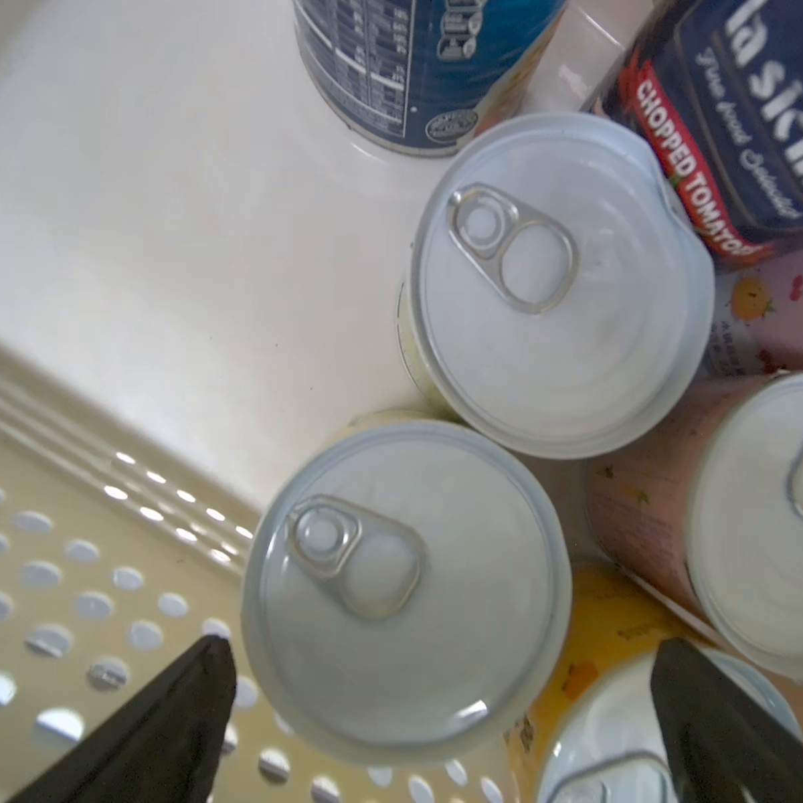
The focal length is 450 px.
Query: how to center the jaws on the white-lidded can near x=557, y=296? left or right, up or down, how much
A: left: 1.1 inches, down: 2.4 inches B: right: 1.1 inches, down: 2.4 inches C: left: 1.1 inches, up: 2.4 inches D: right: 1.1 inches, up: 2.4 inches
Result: D
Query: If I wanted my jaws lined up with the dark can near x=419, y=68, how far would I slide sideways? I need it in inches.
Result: left: 0.2 inches
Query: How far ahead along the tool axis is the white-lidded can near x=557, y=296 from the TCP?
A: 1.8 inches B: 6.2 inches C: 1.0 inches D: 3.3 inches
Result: A
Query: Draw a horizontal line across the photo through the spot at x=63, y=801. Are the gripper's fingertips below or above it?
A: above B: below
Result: A
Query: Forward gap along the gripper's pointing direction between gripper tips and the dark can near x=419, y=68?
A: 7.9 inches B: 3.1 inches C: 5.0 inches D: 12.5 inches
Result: B
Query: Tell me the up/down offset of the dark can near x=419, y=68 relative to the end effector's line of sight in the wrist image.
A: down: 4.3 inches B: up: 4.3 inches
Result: B
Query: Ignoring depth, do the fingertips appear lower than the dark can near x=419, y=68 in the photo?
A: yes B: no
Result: A
